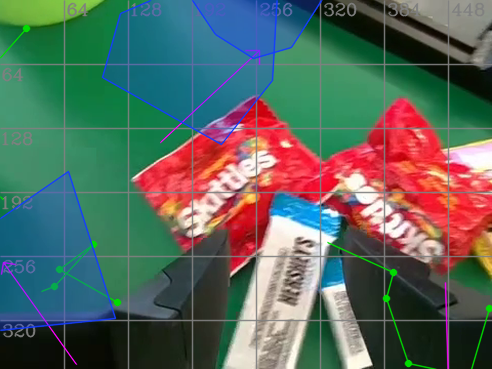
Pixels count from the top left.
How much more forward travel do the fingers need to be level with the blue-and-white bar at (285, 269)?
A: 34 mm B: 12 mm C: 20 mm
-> A
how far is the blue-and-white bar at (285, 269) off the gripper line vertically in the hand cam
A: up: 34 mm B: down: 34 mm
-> B
